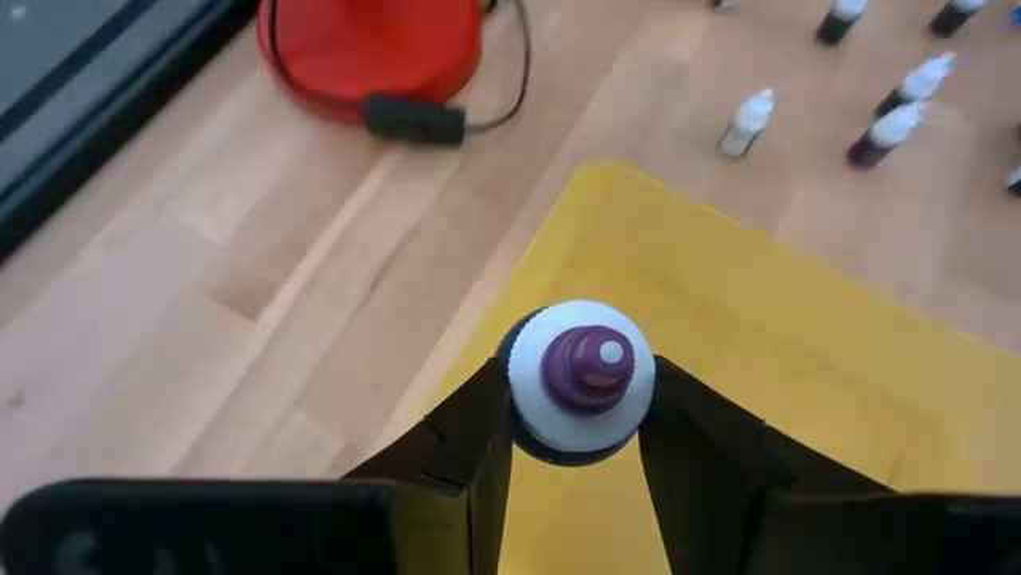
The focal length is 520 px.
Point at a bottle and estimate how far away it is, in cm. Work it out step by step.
Position in the image: (753, 114)
Edges: (727, 154), (770, 89)
Size in pixels = sqrt((770 - 727)**2 + (154 - 89)**2) = 78 px
Physical size ~ 4.4 cm
Depth = focal length * physical size / size in pixels = 520 * 4.4 / 78 = 29.3 cm
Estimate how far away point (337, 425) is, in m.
0.260
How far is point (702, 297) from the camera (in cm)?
29.3
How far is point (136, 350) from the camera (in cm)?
27.0
